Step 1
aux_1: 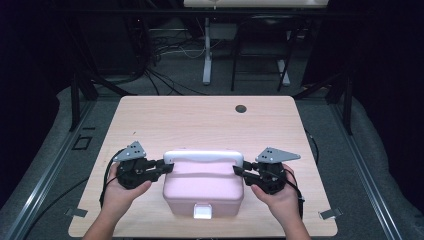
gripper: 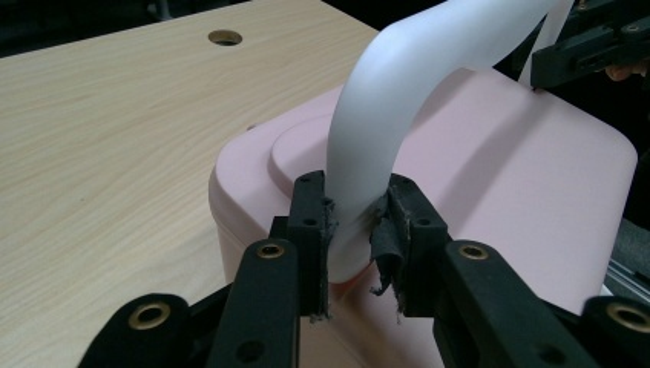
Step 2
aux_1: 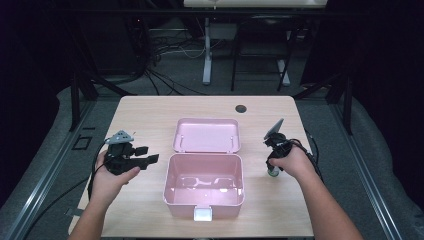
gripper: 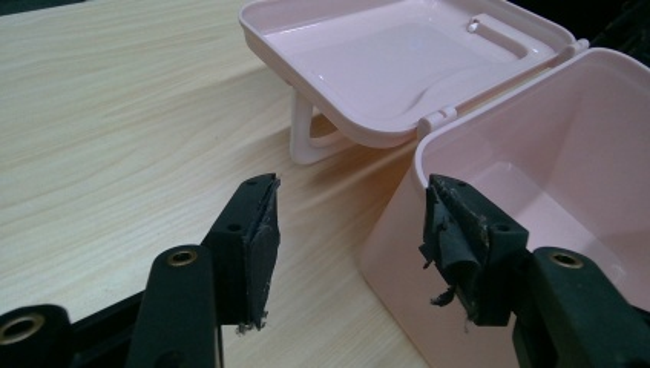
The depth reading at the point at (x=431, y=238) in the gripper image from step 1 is 8 cm.
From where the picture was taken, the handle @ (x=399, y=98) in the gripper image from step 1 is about 8 cm away.
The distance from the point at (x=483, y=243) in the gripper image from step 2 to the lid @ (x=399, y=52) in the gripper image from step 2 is 22 cm.
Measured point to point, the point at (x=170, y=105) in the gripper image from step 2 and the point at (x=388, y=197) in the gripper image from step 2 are 22 cm apart.
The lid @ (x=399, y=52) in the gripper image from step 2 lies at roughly 26 cm from the camera.
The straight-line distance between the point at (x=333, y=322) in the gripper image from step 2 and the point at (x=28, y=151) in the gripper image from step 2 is 27 cm.
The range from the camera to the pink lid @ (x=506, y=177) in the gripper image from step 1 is 17 cm.
